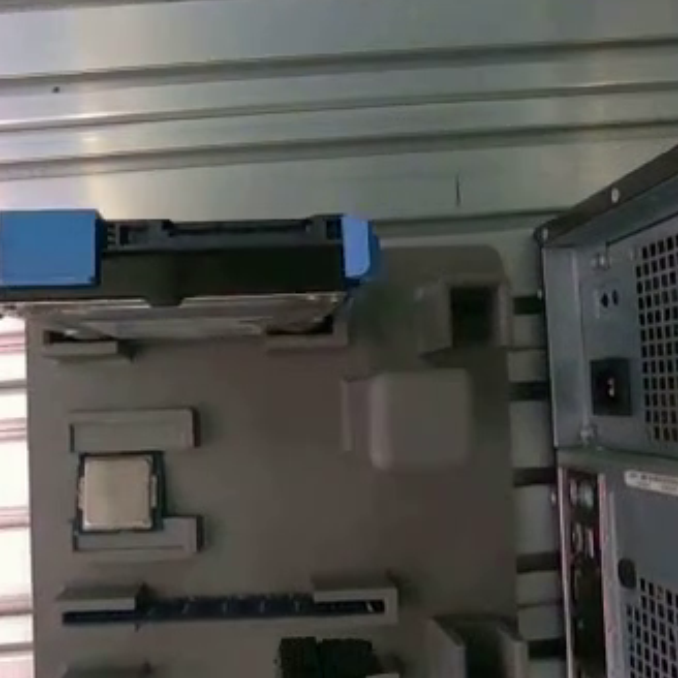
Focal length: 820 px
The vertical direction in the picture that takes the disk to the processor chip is down.
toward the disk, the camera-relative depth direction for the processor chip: closer
